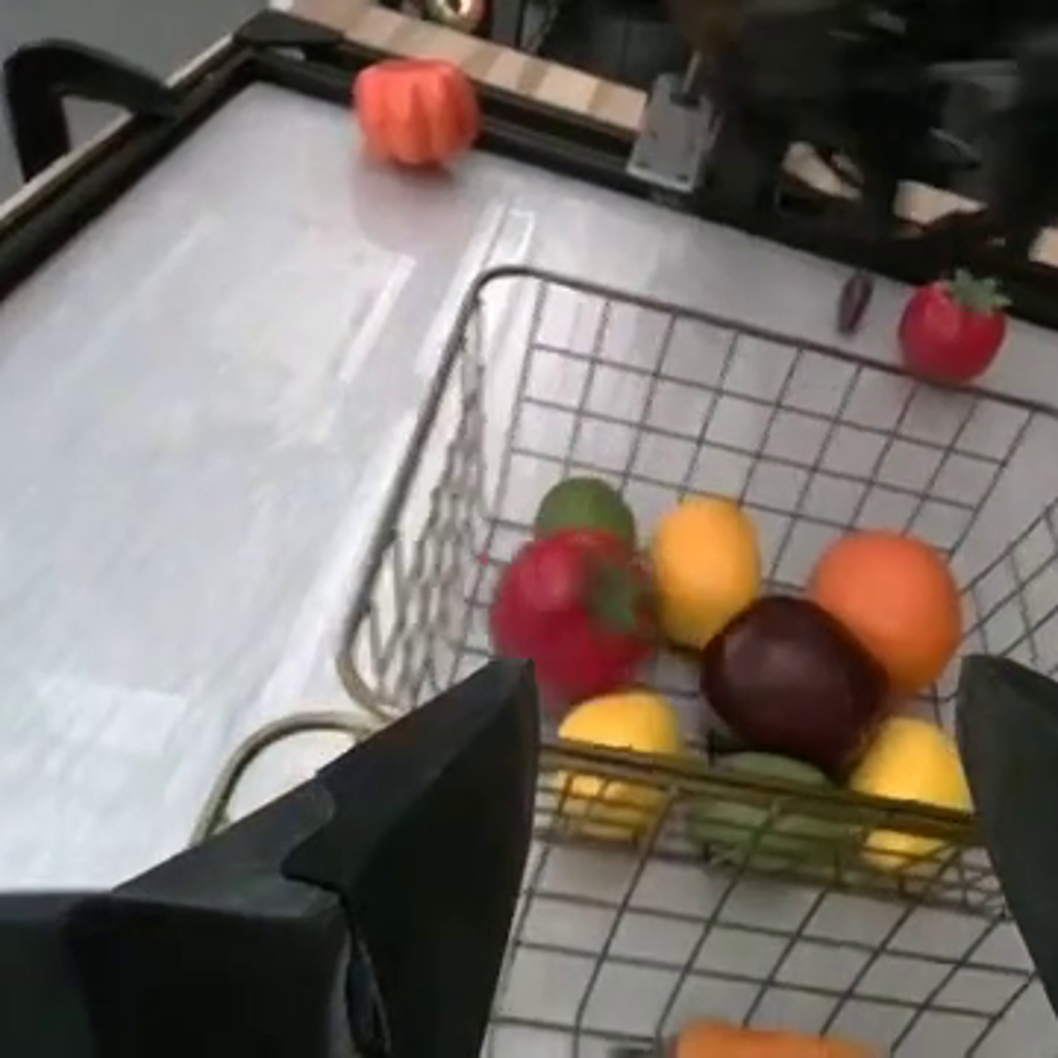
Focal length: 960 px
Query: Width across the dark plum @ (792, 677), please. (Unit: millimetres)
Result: 74 millimetres
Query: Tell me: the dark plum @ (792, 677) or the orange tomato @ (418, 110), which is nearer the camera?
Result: The dark plum
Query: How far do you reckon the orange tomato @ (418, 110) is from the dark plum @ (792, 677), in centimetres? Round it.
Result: 46 centimetres
